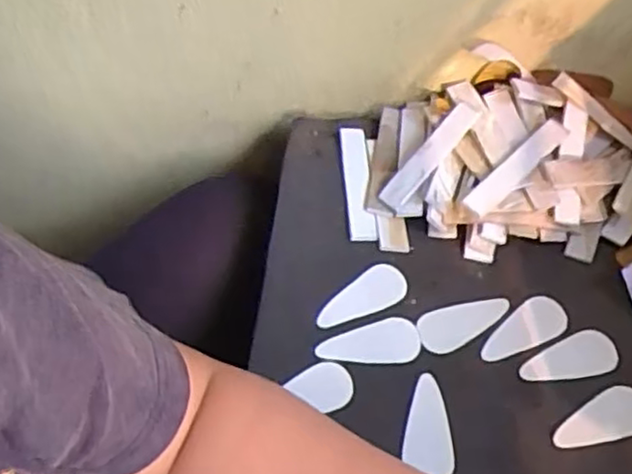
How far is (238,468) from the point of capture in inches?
13.71

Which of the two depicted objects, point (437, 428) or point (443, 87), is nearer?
point (437, 428)

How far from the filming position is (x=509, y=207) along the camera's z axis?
1.666 feet

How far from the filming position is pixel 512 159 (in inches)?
20.24

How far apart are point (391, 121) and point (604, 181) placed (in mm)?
175

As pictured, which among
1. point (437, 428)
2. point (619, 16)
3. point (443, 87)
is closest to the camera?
point (437, 428)

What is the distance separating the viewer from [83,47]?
0.563 metres

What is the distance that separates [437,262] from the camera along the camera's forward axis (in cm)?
51.0

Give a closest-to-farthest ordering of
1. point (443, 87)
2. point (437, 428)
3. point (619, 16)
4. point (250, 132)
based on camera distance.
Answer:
point (437, 428) < point (619, 16) < point (443, 87) < point (250, 132)

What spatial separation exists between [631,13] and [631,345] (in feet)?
0.795

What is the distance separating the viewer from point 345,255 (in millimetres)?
506

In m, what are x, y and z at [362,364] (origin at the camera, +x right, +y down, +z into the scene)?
(0.032, 0.086, 0.460)

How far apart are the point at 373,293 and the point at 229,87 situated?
0.225 meters

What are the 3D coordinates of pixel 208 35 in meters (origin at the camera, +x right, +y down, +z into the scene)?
(-0.085, -0.160, 0.550)

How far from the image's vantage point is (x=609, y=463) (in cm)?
42.6

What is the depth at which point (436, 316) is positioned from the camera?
482 millimetres

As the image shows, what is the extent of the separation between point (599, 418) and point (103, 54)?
464 millimetres

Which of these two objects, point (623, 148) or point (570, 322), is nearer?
point (570, 322)

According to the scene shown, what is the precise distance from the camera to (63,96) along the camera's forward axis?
0.612m

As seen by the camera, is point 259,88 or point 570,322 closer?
point 570,322

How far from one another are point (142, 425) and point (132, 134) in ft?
1.203

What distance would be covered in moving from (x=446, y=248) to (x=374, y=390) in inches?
5.10

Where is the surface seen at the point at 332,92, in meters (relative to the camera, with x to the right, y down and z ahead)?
(0.014, -0.123, 0.585)
